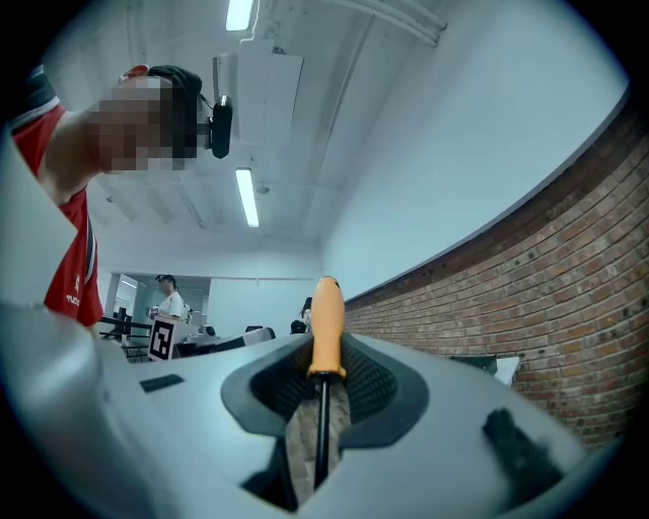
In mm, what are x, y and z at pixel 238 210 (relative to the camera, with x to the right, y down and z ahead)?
(-1828, -1014, 2851)

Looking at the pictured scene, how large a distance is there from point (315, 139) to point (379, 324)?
99.30 inches

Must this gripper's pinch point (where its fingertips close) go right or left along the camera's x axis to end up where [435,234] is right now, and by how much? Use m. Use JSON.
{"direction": "right", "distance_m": 0.720}

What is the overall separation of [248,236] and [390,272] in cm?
320.8

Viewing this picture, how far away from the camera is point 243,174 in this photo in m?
1.695

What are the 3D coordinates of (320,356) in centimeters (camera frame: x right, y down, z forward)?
(-0.4, 6.6, 9.4)

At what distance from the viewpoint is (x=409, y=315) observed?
1.225 meters

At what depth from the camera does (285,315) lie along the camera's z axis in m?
2.933

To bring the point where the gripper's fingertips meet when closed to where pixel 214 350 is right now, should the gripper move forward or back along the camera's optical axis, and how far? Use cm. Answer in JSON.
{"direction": "forward", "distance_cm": 4.2}

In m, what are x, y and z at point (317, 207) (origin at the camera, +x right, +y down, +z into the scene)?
(-0.170, -0.987, 2.827)

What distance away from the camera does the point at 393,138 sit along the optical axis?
1.185 m

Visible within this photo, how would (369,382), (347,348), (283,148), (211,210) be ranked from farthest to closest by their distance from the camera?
(211,210), (283,148), (347,348), (369,382)

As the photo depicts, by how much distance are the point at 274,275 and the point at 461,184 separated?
3269 millimetres

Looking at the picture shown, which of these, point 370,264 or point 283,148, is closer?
point 370,264

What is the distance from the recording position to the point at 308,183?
242.3 centimetres

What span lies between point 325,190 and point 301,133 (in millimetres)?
977

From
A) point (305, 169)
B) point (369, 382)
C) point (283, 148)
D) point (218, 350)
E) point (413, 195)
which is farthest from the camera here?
point (305, 169)

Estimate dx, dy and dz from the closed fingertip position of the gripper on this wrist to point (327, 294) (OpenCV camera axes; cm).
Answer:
(0.7, -2.4, 1.5)

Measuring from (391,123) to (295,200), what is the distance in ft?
6.523

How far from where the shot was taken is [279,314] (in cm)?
290.2

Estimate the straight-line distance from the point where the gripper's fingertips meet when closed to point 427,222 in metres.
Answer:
1.132

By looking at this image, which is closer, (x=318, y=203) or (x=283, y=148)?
(x=283, y=148)

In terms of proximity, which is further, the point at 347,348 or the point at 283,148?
the point at 283,148

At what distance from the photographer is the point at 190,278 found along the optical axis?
2.664 m

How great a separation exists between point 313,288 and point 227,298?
5.970 ft

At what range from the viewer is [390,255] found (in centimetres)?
131.8

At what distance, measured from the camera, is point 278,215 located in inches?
118.36
